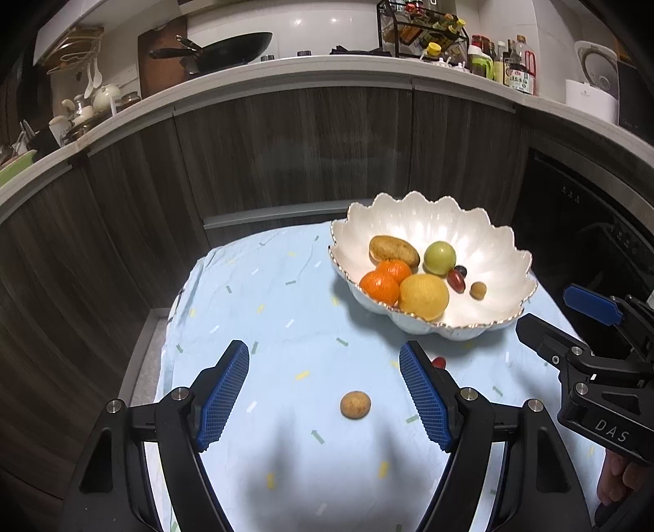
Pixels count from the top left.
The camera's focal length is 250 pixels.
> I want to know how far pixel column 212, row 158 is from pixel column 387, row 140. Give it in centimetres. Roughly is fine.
Straight line: 44 centimetres.
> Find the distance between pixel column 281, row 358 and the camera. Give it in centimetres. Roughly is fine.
About 26 centimetres from the camera.
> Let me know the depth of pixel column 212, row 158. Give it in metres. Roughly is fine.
0.53 metres, roughly.
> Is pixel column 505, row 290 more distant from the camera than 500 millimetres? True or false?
False
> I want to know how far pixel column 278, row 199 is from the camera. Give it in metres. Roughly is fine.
Maybe 0.63 metres.
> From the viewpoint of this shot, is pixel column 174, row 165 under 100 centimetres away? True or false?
True
